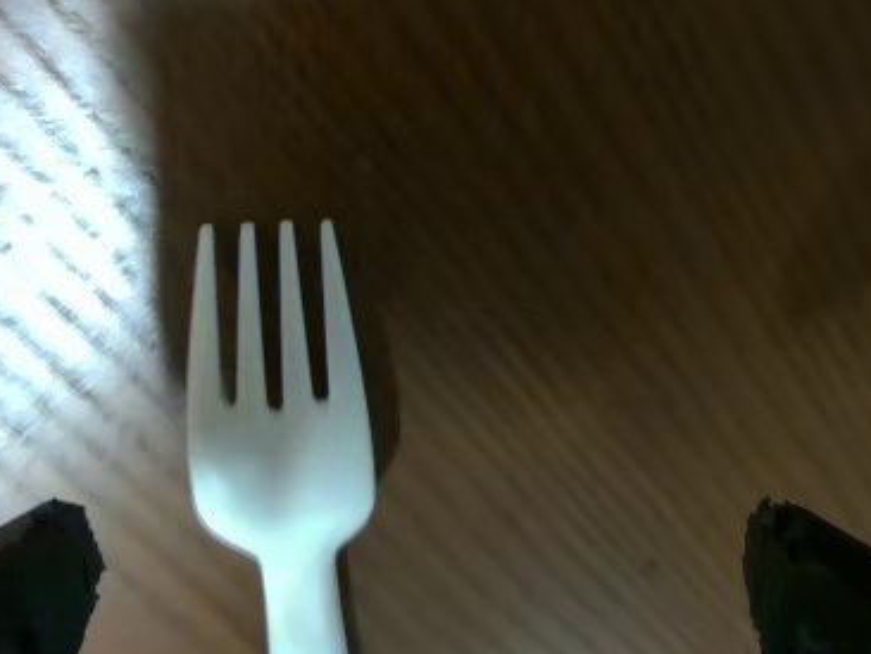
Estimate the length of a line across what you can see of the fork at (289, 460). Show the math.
Physical span: about 2.6 cm
Opposite edges: (191, 464), (372, 457)
Span in the image = sqrt((372 - 191)^2 + (464 - 457)^2) = 181 px
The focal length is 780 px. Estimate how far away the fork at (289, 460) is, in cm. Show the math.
Distance from the camera = focal length * physical span / span in the image = 780 * 2.6 / 181 = 11.2 cm
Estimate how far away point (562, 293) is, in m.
0.112
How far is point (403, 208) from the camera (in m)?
0.103
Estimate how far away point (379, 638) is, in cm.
14.5
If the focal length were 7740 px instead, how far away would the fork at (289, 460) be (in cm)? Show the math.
Distance from the camera = focal length * physical span / span in the image = 7740 * 2.6 / 181 = 111.2 cm
